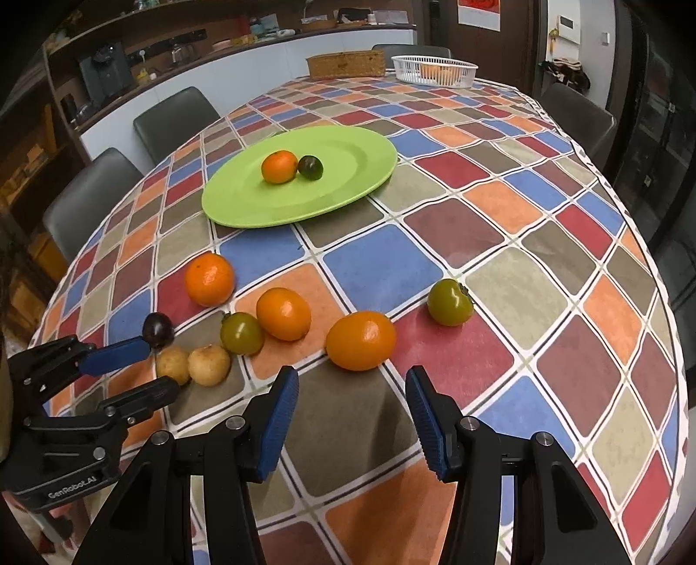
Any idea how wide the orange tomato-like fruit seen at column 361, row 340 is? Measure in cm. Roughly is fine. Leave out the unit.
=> 4
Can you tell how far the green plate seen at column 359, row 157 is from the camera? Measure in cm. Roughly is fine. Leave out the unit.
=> 27
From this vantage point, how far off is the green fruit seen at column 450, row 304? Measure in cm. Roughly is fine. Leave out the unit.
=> 15
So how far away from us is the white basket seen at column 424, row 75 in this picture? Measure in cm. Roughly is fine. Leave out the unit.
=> 53
